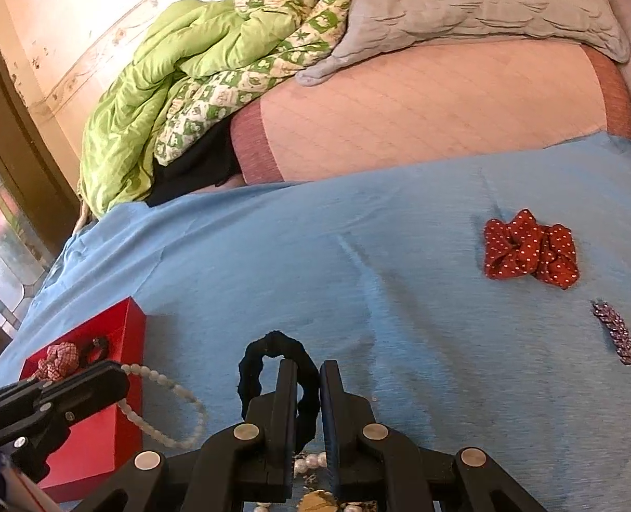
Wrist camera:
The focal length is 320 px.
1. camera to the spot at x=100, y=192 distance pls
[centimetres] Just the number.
62.8
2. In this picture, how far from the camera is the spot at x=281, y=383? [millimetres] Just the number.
101
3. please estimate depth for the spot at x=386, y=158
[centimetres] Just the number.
50.9
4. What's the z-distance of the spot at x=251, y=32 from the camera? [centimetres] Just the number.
44.9
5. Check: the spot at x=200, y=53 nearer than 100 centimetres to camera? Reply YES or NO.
YES
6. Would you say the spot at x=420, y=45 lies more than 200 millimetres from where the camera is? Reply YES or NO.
YES
